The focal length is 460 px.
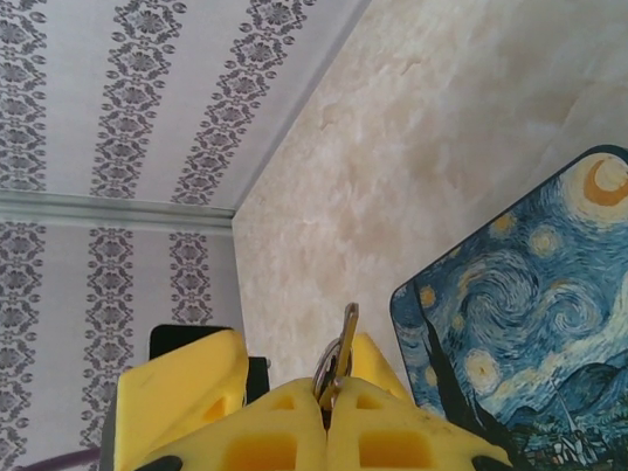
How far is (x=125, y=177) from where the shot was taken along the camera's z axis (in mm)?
763

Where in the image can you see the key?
(347, 334)

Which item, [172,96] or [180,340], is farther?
[172,96]

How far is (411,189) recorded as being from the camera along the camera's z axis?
413 millimetres

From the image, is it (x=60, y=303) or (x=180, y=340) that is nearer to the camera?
(x=180, y=340)

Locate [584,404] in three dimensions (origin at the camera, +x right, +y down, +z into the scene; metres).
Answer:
(0.114, 0.072, 0.190)

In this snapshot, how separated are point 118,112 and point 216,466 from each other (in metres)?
0.66

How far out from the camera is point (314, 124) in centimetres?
59.0

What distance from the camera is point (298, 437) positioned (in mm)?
69

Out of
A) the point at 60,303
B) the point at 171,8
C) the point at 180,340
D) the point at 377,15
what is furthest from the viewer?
the point at 60,303

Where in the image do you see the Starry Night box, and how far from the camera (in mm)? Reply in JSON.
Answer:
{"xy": [549, 333], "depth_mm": 206}

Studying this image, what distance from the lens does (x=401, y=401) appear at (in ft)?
0.26

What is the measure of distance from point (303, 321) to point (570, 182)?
42.8 cm

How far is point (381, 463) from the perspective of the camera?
7.3 centimetres

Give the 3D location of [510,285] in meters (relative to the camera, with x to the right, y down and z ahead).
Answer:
(0.098, 0.025, 0.226)

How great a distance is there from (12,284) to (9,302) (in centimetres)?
2.8

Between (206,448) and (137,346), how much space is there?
745mm

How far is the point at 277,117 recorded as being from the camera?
69.1 centimetres

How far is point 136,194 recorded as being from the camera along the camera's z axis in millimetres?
811
